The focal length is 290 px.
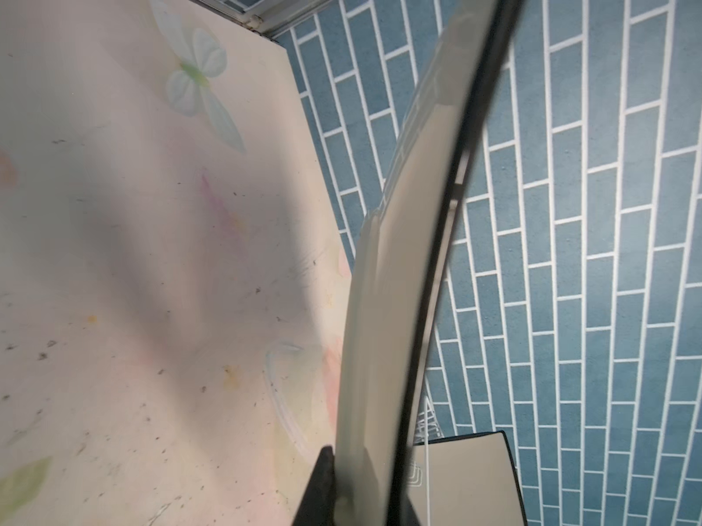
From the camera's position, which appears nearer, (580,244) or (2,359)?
(2,359)

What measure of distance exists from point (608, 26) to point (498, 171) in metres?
0.180

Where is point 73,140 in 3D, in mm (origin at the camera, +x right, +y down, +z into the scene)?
(-161, -66, 178)

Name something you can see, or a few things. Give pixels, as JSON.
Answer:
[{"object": "plate", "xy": [391, 282]}]

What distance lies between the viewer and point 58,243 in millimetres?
160

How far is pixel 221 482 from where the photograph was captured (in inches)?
8.76

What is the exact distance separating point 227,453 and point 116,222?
18.2cm

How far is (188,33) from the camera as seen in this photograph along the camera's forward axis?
28.0cm

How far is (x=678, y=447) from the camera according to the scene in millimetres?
524

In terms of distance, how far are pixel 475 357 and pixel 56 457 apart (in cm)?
59.7

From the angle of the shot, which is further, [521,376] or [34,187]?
[521,376]

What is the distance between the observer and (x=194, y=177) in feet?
0.836

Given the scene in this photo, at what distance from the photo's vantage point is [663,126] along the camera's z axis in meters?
0.394

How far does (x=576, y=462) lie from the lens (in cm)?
59.5

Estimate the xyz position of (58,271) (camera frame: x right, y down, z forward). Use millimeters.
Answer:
(-155, 4, 157)

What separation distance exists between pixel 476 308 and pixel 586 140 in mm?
283

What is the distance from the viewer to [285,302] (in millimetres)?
344

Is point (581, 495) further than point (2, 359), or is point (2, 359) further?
point (581, 495)
